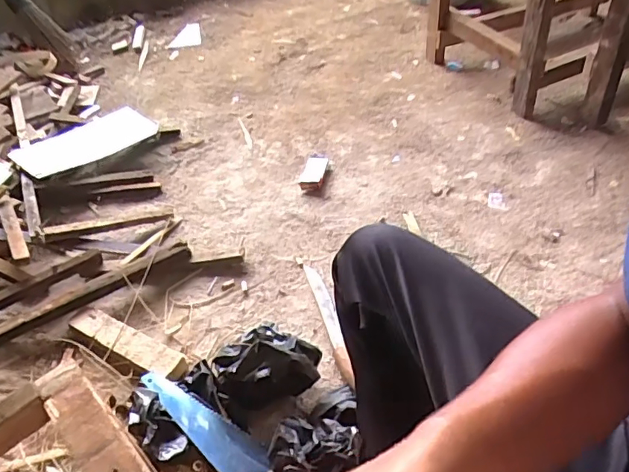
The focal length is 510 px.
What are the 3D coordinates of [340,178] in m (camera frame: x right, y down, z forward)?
(0.066, -0.147, 1.312)

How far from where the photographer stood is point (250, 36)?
6.555 feet

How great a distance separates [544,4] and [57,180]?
4.315 ft

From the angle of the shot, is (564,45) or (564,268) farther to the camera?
(564,45)

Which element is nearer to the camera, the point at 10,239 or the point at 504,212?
the point at 10,239

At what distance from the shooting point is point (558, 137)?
4.538ft

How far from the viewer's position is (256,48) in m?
1.93

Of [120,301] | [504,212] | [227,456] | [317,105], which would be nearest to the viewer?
[227,456]

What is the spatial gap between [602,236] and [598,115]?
1.542 feet

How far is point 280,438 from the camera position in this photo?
71.0 centimetres

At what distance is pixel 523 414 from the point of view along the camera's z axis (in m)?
0.30

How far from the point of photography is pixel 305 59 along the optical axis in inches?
72.04

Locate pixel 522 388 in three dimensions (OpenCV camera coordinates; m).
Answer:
(0.126, 0.092, 0.309)

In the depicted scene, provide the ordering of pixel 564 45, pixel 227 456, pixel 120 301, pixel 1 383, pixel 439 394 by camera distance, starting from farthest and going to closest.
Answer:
pixel 564 45, pixel 120 301, pixel 1 383, pixel 227 456, pixel 439 394

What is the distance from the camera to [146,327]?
1.00m

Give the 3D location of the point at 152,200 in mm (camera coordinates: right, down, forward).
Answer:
(-412, -91, 1297)

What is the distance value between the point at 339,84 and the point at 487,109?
0.49m

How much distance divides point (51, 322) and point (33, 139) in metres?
0.65

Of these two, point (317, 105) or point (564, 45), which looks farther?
point (564, 45)

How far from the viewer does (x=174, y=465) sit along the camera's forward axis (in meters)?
0.77

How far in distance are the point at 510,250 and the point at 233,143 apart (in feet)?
2.63

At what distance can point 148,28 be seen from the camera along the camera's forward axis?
201.4 centimetres

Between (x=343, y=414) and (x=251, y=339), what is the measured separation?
0.21 meters
